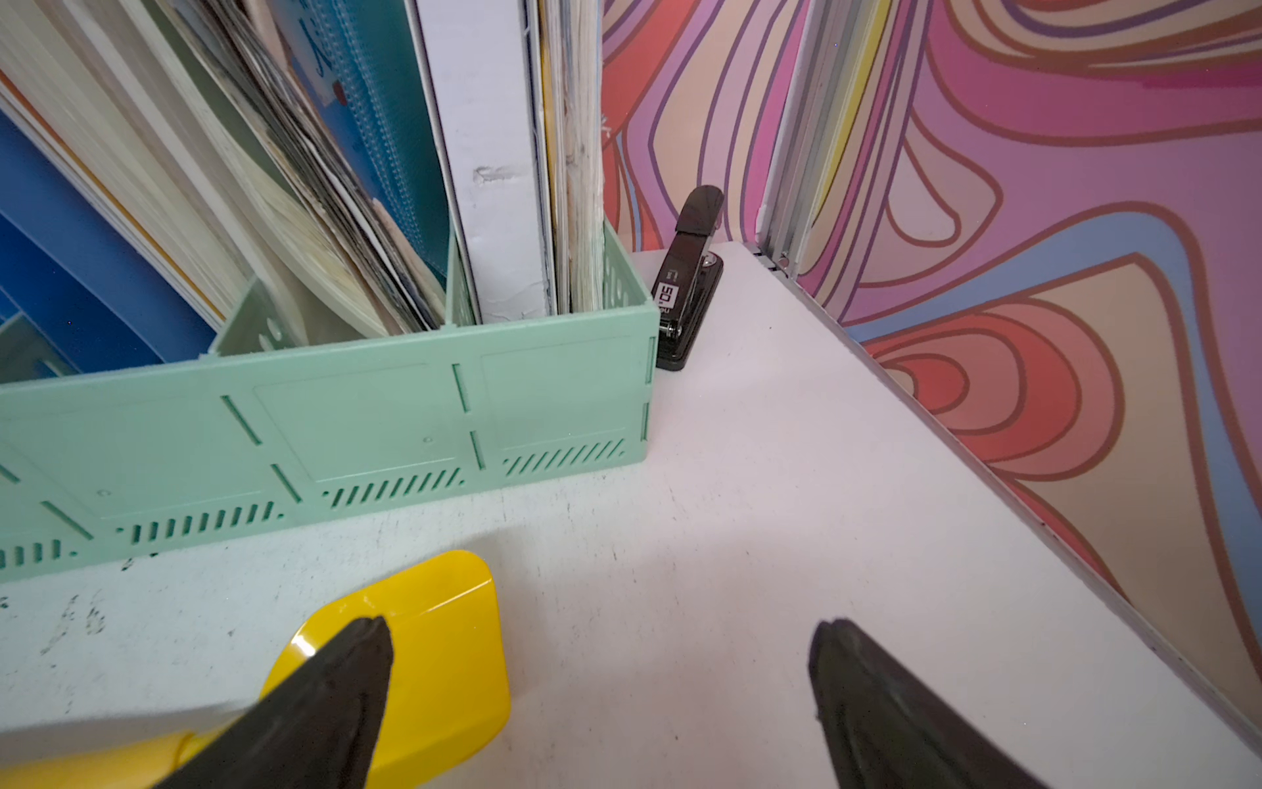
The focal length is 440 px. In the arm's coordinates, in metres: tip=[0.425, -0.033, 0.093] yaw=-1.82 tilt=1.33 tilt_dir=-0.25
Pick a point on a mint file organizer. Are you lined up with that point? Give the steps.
Mint file organizer: at (265, 436)
Going straight down, the gripper lands at: (606, 758)
Error right in the image ≈ -0.145 m
Error up in the image ≈ 0.088 m
Image right, in the arm's axes = (cos(yaw), sin(yaw)) = (cos(-1.82), sin(-1.82)) = (-0.247, -0.969)
Image up, in the arm's axes = (-sin(yaw), cos(yaw)) = (0.969, -0.247)
Move = error right × image right + error up × image up = -0.145 × (-0.247, -0.969) + 0.088 × (0.969, -0.247) = (0.121, 0.119) m
New position = tip + move = (0.425, -0.033) + (0.121, 0.119) = (0.546, 0.086) m
Length of the move = √(0.121² + 0.119²) = 0.170 m
Lined up (within 0.02 m)? 0.170 ≥ 0.02, so no
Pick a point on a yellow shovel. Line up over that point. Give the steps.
Yellow shovel: at (436, 603)
Going straight down, the gripper lands at: (606, 758)
Error right in the image ≈ -0.073 m
Error up in the image ≈ 0.047 m
Image right, in the arm's axes = (cos(yaw), sin(yaw)) = (cos(-1.82), sin(-1.82)) = (-0.247, -0.969)
Image up, in the arm's axes = (-sin(yaw), cos(yaw)) = (0.969, -0.247)
Move = error right × image right + error up × image up = -0.073 × (-0.247, -0.969) + 0.047 × (0.969, -0.247) = (0.064, 0.059) m
New position = tip + move = (0.425, -0.033) + (0.064, 0.059) = (0.489, 0.026) m
Length of the move = √(0.064² + 0.059²) = 0.087 m
Lined up before moving (within 0.02 m)? 0.087 ≥ 0.02, so no
